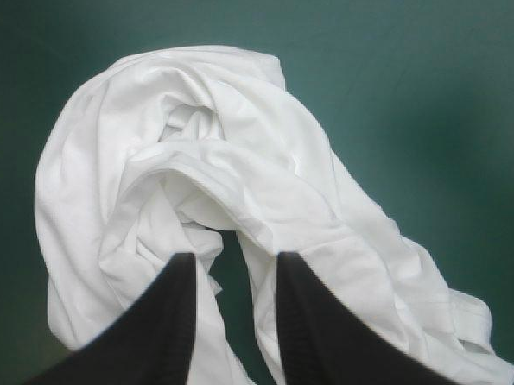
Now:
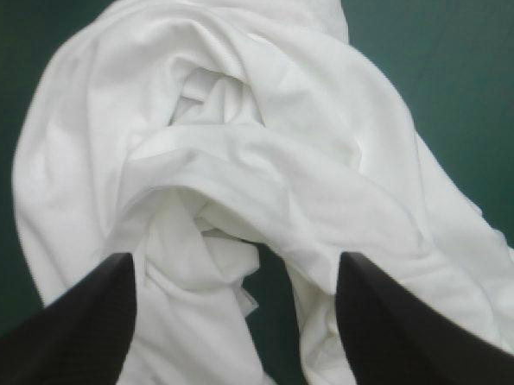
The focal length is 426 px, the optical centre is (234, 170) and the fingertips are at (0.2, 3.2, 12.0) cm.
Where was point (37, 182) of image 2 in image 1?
[54, 184]
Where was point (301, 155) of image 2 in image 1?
[252, 159]
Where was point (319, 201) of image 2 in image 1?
[264, 191]
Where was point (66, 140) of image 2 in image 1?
[78, 154]
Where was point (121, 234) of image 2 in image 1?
[121, 214]
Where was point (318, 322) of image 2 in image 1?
[266, 288]
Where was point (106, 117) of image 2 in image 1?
[111, 136]
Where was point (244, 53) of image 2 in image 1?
[213, 92]
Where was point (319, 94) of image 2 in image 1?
[264, 121]
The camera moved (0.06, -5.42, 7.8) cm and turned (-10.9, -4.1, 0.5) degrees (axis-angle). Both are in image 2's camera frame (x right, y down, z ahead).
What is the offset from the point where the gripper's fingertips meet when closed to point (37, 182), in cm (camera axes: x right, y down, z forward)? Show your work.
In image 1: (54, 184)
Lens distortion: small
With the camera's turn undone = (54, 184) rotated by (10.9, 4.1, -0.5) degrees = (87, 105)
Shift in y = 105 - 182 = -77 px
Pixels from centre = 105 - 170 = -65 px
Depth = (focal length * move down - pixels from centre * move ahead) / shift = (426 * (-5.42) - (-65) * 7.8) / (-77) = (-2308.92 - (-507)) / (-77) = -1801.92 / (-77) = 23.4 cm
Right of the camera = (x - centre x) * depth / focal length = (37 - 234) * 23.4 / 426 = -10.8 cm
Down from the camera = (y - centre y) * depth / focal length = (182 - 170) * 23.4 / 426 = 0.7 cm
From the fingertips = (right, down, depth) - fingertips = (-10.8, 0.7, 23.4) - (0.2, 3.2, 12.0) = (-11.0, -2.5, 11.4) cm
Between the fingers? no
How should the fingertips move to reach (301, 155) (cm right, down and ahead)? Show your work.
In image 1: (252, 159)
Lens distortion: small
With the camera's turn undone = (252, 159) rotated by (10.9, 4.1, -0.5) degrees = (283, 76)
Shift in y = 76 - 155 = -79 px
Pixels from centre = 76 - 170 = -94 px
Depth = (focal length * move down - pixels from centre * move ahead) / shift = (426 * (-5.42) - (-94) * 7.8) / (-79) = (-2308.92 - (-733.2)) / (-79) = -1575.72 / (-79) = 19.9 cm
Right of the camera = (x - centre x) * depth / focal length = (301 - 234) * 19.9 / 426 = 3.1 cm
Down from the camera = (y - centre y) * depth / focal length = (155 - 170) * 19.9 / 426 = -0.7 cm
From the fingertips = (right, down, depth) - fingertips = (3.1, -0.7, 19.9) - (0.2, 3.2, 12.0) = (2.9, -3.9, 7.9) cm
Between the fingers? no
